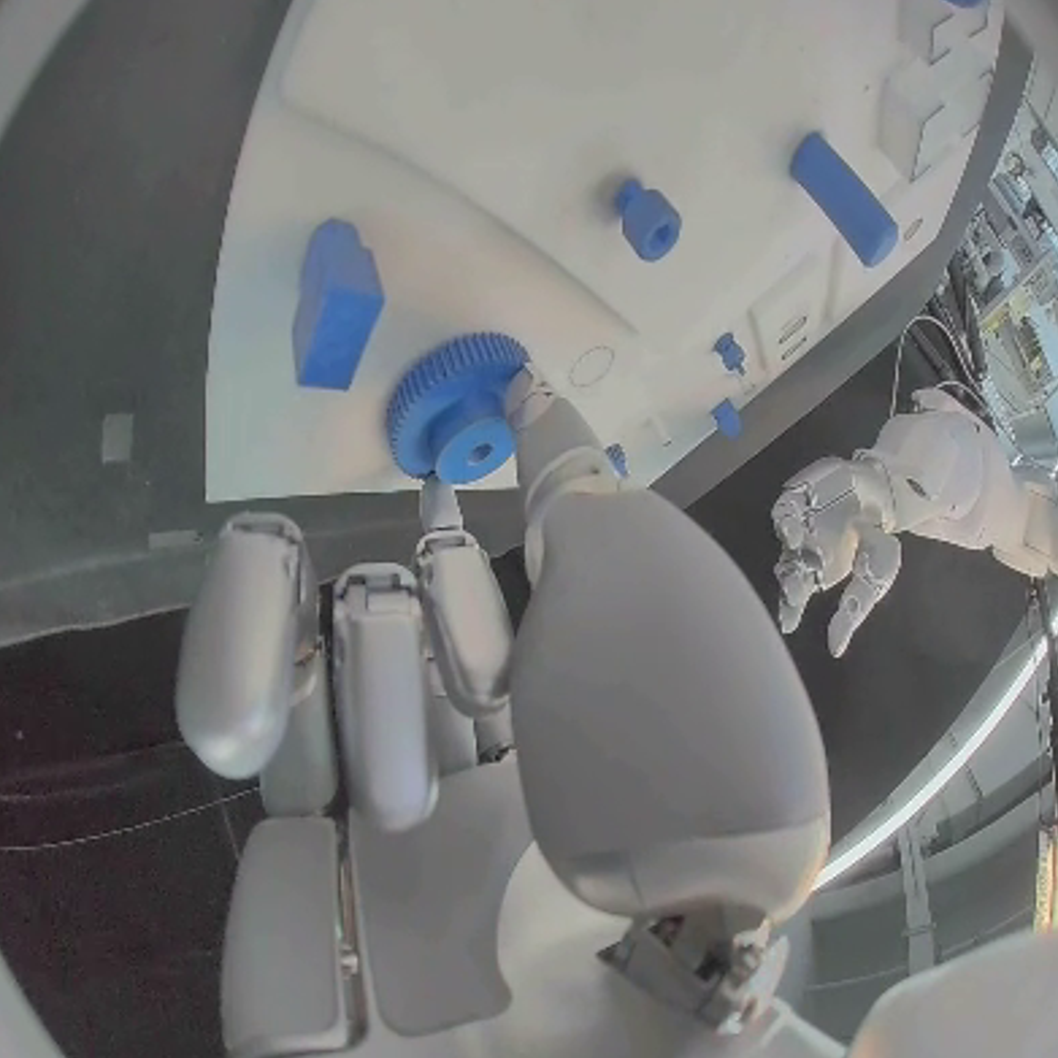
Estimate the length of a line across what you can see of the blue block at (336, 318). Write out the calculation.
Real span: about 2.9 cm
Endpoints: (328, 387), (348, 226)
Apparent span = sqrt((348 - 328)^2 + (387 - 226)^2) = 162 px
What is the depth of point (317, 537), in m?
0.17
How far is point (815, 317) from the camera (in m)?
0.20
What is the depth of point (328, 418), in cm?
10.9
